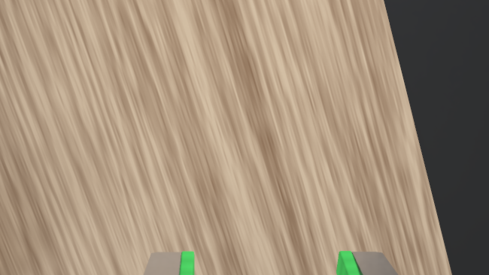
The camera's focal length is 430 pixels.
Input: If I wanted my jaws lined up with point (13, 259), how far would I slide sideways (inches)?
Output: 3.5in to the left
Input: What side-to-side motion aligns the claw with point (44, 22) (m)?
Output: 0.071m to the left
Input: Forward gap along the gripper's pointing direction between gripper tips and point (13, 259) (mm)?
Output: approximately 67mm
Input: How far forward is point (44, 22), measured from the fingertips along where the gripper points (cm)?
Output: approximately 9.0cm
